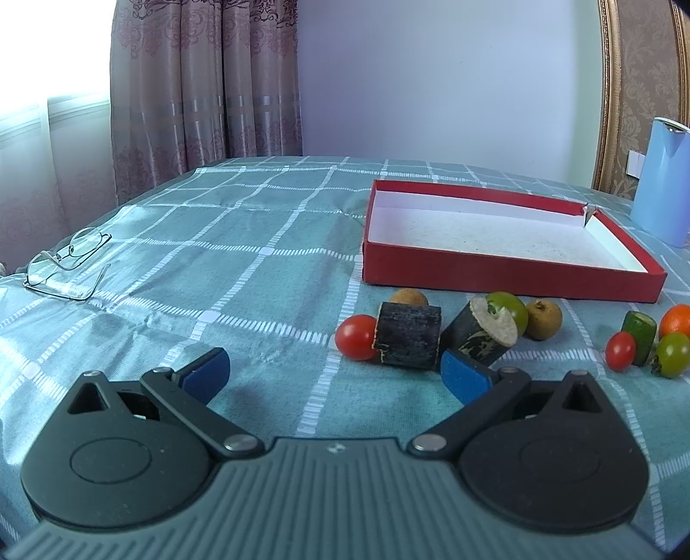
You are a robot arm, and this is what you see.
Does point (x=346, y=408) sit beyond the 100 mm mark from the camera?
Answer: Yes
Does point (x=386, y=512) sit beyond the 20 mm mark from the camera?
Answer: Yes
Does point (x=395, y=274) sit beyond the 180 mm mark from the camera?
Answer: Yes
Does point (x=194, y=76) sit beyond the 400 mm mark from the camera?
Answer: Yes
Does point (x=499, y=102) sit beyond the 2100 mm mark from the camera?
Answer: No
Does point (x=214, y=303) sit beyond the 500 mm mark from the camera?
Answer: No
